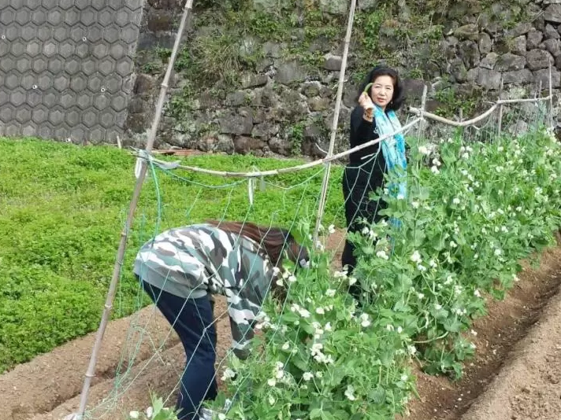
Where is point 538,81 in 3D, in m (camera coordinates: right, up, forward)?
(3.05, 1.52, 9.65)

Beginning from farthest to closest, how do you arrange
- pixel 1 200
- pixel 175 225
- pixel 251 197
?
pixel 1 200 > pixel 175 225 > pixel 251 197

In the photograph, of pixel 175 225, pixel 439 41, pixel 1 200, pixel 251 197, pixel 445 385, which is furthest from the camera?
pixel 439 41

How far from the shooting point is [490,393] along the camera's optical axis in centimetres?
402

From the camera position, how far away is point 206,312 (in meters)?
3.20

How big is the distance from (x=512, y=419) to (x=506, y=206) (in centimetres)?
168

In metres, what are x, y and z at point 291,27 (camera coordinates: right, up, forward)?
(0.14, 2.43, 11.00)

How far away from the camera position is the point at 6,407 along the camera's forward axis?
13.9 feet

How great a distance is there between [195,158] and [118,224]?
3.22 m

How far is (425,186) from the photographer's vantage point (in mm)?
4148

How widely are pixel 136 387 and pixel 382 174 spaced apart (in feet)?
5.47

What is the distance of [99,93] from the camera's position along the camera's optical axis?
38.4 ft

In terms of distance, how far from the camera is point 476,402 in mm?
4058

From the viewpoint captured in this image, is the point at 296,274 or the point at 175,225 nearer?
the point at 296,274

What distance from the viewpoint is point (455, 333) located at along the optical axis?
4469 mm

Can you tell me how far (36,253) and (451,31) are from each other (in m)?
6.16

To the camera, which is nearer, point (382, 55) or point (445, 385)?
point (445, 385)

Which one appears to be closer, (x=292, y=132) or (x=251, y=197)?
(x=251, y=197)

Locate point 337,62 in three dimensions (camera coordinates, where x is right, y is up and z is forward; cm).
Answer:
(74, 191, 1068)

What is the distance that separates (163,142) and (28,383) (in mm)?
7202

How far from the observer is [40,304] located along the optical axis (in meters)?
5.24

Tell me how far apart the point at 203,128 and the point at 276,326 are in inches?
333

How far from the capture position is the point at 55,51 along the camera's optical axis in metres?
11.9
